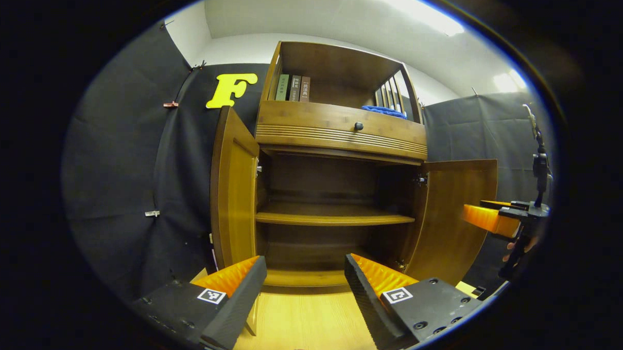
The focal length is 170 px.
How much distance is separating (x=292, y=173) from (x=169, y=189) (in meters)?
0.73

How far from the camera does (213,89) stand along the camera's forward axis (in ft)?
2.52

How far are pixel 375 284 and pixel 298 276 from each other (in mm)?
580

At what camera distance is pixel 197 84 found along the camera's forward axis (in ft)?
2.40

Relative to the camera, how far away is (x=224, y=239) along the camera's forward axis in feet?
0.51

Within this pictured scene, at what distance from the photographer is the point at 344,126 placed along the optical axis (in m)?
0.44

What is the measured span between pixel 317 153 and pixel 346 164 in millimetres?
412

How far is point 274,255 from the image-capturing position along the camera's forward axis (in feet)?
2.24

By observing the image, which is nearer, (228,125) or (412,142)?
(228,125)

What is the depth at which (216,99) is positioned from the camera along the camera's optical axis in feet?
2.55

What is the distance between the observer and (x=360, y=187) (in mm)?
824

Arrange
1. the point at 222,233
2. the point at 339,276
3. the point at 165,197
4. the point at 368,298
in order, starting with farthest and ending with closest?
the point at 165,197, the point at 339,276, the point at 222,233, the point at 368,298

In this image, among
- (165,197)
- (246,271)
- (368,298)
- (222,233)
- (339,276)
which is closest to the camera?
(368,298)

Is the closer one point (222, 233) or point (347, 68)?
point (222, 233)

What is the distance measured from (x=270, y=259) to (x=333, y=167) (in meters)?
0.59

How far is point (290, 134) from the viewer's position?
0.43 metres

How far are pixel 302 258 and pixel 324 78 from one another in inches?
42.49

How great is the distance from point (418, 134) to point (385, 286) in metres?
0.55

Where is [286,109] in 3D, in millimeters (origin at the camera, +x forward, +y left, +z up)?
(430, 69, 211)

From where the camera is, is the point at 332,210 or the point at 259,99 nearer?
the point at 332,210

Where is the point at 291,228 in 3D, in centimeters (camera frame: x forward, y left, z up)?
(77.8, 9.8, -30.7)

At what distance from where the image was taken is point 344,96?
33.29 inches

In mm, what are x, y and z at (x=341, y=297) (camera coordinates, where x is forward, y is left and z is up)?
(452, -122, -524)
